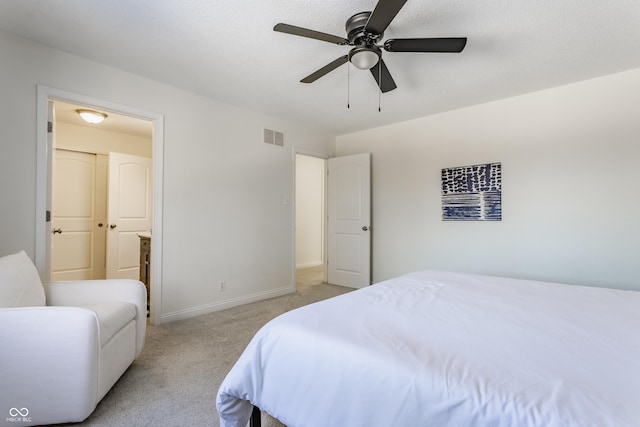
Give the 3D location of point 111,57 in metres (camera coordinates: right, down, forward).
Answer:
(-1.75, -1.31, 2.52)

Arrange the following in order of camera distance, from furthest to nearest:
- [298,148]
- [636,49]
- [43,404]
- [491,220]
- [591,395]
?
[298,148]
[491,220]
[636,49]
[43,404]
[591,395]

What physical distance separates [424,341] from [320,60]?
228 cm

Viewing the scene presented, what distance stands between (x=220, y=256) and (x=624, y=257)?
4004 millimetres

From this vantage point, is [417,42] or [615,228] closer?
[417,42]

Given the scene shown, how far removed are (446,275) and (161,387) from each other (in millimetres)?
2119

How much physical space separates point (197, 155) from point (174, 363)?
205 cm

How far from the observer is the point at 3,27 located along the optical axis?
2.12 meters

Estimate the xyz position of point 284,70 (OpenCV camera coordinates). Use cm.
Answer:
(-32, -128, 270)

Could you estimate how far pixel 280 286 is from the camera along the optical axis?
4.10 m

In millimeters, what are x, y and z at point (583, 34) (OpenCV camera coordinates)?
(1883, -1279, 2150)

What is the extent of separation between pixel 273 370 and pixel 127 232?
4149 mm

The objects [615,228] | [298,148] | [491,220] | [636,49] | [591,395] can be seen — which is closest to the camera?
[591,395]

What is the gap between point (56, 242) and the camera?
421 centimetres

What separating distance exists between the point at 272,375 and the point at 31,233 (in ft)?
7.71

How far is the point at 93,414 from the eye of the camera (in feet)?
5.28

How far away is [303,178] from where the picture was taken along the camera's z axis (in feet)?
21.1

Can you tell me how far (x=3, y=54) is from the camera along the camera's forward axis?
218 centimetres

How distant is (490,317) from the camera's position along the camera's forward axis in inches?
53.8

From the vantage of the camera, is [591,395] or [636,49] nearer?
[591,395]

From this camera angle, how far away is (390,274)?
429 centimetres

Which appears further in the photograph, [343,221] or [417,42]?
[343,221]

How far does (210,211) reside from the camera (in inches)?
133
